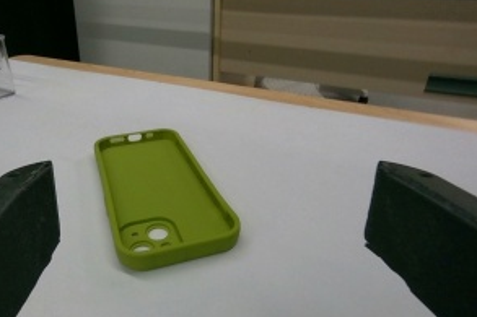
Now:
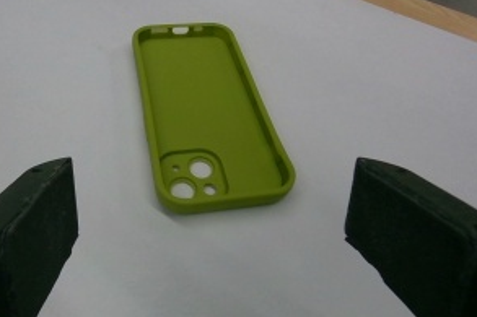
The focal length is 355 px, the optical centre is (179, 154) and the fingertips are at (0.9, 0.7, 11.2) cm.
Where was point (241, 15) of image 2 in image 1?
[187, 124]
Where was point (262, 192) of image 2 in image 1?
[213, 237]
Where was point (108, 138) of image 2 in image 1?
[73, 221]
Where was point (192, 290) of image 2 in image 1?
out of view
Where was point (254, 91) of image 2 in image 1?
[201, 171]
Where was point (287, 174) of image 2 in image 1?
[233, 222]
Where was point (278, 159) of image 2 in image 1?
[225, 215]
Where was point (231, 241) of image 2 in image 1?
[191, 285]
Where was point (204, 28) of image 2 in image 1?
[154, 133]
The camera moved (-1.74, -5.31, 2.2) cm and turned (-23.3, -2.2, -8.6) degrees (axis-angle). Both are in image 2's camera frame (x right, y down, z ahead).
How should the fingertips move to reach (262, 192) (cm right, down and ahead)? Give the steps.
In image 1: (213, 237)
Lens distortion: small
With the camera's turn undone = (213, 237) rotated by (23.3, 2.2, 8.6) degrees = (225, 96)
Disparity in y = 96 - 192 = -96 px
Pixels from centre = 96 - 154 = -58 px
Depth = (focal length * move down - pixels from centre * move ahead) / disparity = (355 * (-5.31) - (-58) * 2.2) / (-96) = (-1885.05 - (-127.6)) / (-96) = -1757.45 / (-96) = 18.3 cm
Right of the camera = (x - centre x) * depth / focal length = (262 - 179) * 18.3 / 355 = 4.3 cm
Down from the camera = (y - centre y) * depth / focal length = (192 - 154) * 18.3 / 355 = 2.0 cm
From the fingertips = (right, down, depth) - fingertips = (4.3, 2.0, 18.3) - (0.9, 0.7, 11.2) = (3.4, 1.3, 7.1) cm
Is that point where the fingertips would close? no
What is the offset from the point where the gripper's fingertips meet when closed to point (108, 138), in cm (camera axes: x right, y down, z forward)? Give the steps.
In image 1: (73, 221)
Lens distortion: small
With the camera's turn undone = (73, 221) rotated by (23.3, 2.2, 8.6) degrees = (88, 59)
Disparity in y = 59 - 138 = -79 px
Pixels from centre = 59 - 154 = -95 px
Depth = (focal length * move down - pixels from centre * move ahead) / disparity = (355 * (-5.31) - (-95) * 2.2) / (-79) = (-1885.05 - (-209)) / (-79) = -1676.05 / (-79) = 21.2 cm
Right of the camera = (x - centre x) * depth / focal length = (108 - 179) * 21.2 / 355 = -4.2 cm
Down from the camera = (y - centre y) * depth / focal length = (138 - 154) * 21.2 / 355 = -1.0 cm
From the fingertips = (right, down, depth) - fingertips = (-4.2, -1.0, 21.2) - (0.9, 0.7, 11.2) = (-5.1, -1.7, 10.0) cm
Is that point where the fingertips would close? no
